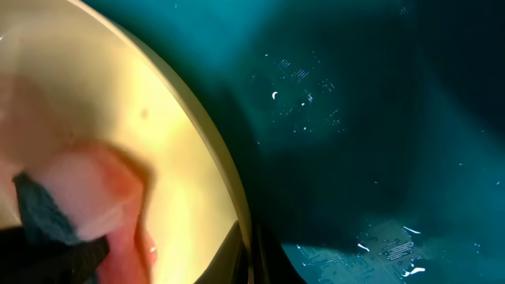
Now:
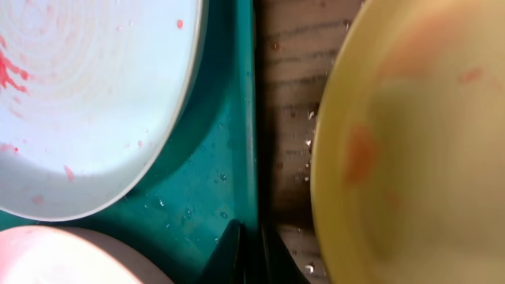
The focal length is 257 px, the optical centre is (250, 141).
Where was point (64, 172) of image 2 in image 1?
out of view
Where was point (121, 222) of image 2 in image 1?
out of view
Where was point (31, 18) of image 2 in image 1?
out of view
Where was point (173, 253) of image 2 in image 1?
out of view
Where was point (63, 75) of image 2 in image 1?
out of view
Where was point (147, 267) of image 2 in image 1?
out of view
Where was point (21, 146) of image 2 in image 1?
out of view
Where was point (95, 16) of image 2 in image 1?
out of view
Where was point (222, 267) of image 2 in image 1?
on the gripper
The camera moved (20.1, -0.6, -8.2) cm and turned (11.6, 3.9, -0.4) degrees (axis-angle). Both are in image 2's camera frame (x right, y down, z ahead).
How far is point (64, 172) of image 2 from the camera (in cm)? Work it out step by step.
In image 1: out of view, so can't triangulate
Estimated depth ≈ 12.4 cm
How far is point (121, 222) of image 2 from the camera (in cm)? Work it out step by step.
In image 1: out of view, so can't triangulate
Estimated depth ≈ 12.0 cm
